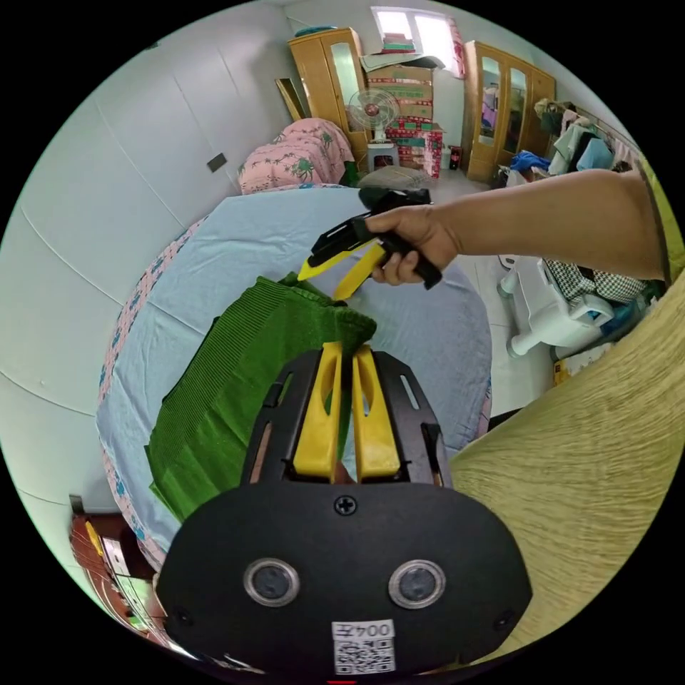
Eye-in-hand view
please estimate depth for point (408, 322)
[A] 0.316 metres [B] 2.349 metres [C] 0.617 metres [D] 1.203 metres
A
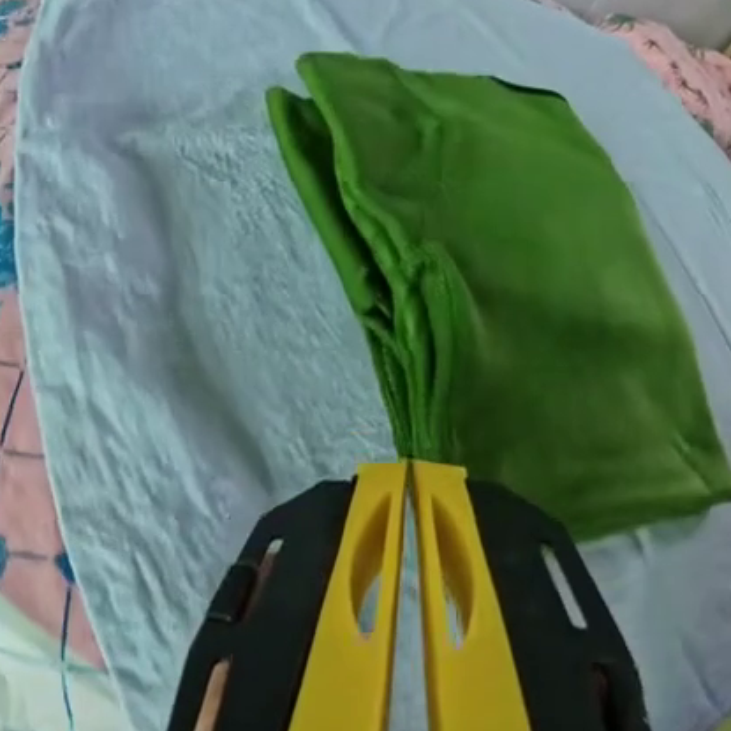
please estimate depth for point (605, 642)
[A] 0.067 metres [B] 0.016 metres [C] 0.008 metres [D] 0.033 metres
A
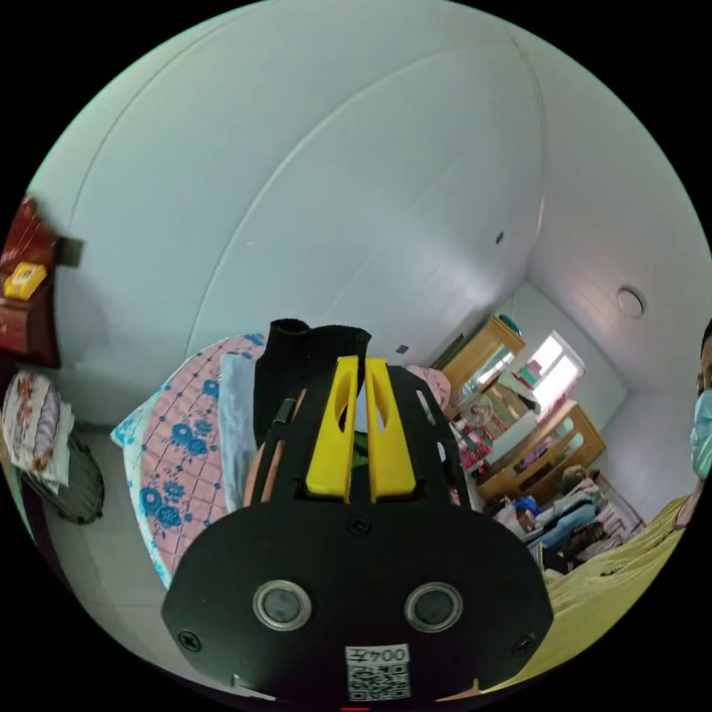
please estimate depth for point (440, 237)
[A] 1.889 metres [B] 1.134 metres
B
